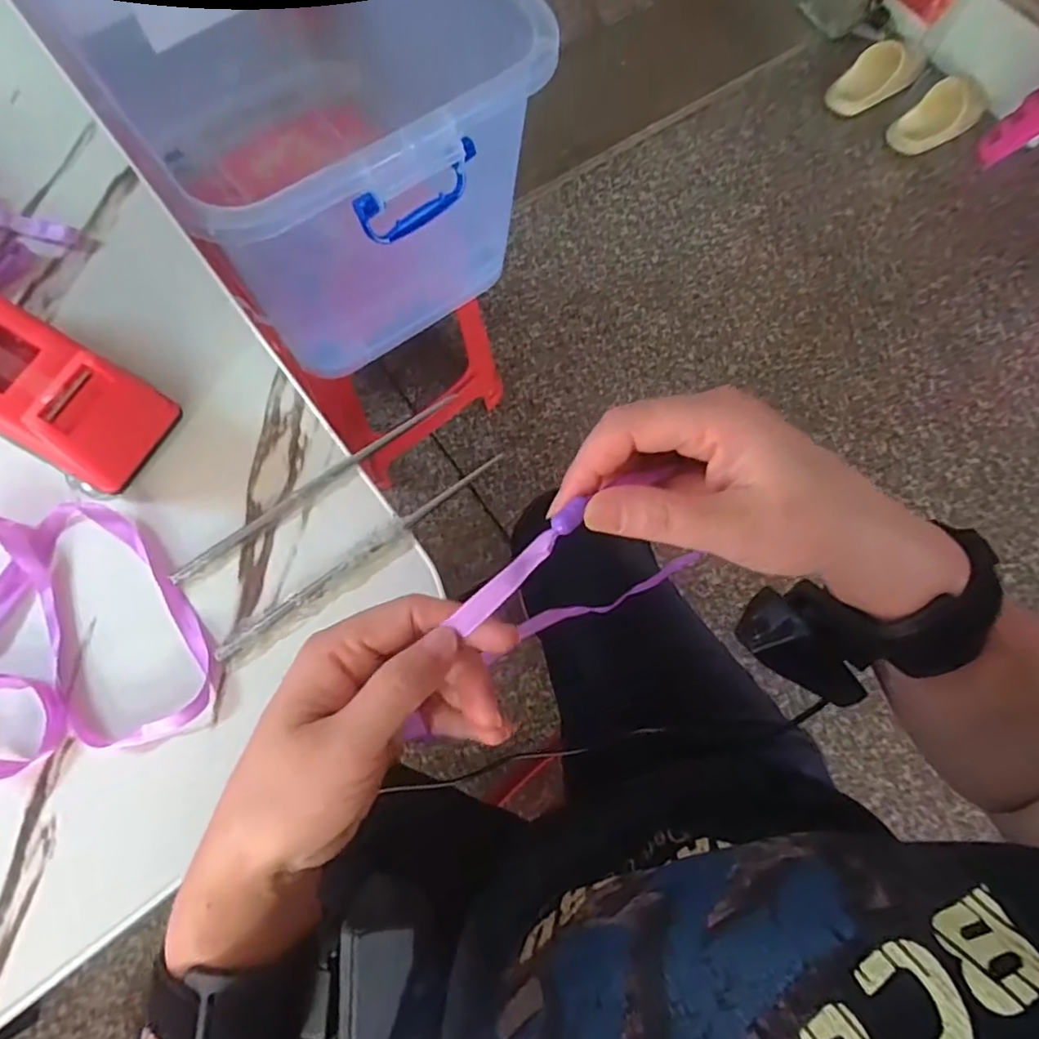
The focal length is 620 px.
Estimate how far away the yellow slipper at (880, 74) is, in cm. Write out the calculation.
Edge pixels: (909, 45), (838, 116)
Physical size parallel to the image plane ~ 20.8 cm
Size in pixels = sqrt((909 - 838)**2 + (116 - 45)**2) = 100 px
Depth = focal length * physical size / size in pixels = 620 * 20.8 / 100 = 129.0 cm
